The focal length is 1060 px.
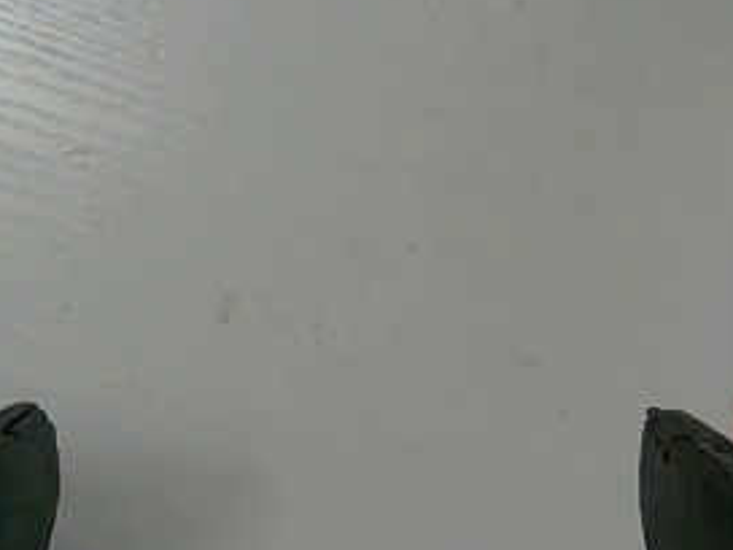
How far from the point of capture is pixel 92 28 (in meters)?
0.223

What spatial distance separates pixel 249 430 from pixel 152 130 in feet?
0.243

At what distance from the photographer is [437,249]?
0.286m

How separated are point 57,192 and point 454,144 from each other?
111 mm

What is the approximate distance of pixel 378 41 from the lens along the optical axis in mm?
269

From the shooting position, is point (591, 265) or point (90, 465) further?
point (591, 265)

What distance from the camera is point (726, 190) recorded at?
0.365 m

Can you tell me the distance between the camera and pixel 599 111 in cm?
32.1

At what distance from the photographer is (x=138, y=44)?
229mm

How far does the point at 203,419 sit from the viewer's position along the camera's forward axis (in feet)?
0.808

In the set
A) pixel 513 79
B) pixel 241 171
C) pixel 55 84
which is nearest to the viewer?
pixel 55 84

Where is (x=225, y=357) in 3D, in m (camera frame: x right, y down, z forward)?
(-0.033, 0.019, 0.249)

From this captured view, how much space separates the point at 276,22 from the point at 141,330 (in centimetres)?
7.8

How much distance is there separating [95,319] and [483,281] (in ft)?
0.377

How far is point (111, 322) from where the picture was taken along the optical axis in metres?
0.231

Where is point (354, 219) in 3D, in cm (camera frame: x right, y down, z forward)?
(-0.3, -1.4, 26.8)

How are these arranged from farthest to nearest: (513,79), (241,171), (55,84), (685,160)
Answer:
(685,160) → (513,79) → (241,171) → (55,84)

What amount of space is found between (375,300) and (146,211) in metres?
0.068

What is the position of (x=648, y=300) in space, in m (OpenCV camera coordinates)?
(0.092, 0.008, 0.343)

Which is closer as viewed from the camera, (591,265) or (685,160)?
(591,265)

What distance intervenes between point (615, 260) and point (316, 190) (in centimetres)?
11.6

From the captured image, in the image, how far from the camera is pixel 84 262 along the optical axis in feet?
0.740
